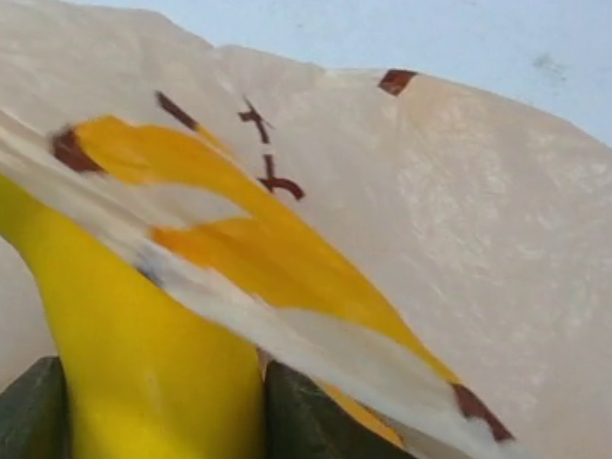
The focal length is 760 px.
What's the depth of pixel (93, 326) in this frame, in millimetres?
Pixel (93, 326) appears at a camera distance of 122 millimetres.
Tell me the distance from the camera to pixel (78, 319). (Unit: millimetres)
Along the camera's viewing axis, pixel (78, 319) is 124 millimetres out.
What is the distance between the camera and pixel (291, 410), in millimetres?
Pixel (291, 410) lies at roughly 118 millimetres from the camera.
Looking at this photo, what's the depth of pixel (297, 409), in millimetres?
Measured from the camera, pixel (297, 409) is 116 millimetres away.
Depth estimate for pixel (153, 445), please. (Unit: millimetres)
The distance from the camera to pixel (153, 445) comes out to 114 millimetres.
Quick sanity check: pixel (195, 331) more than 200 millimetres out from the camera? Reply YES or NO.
NO
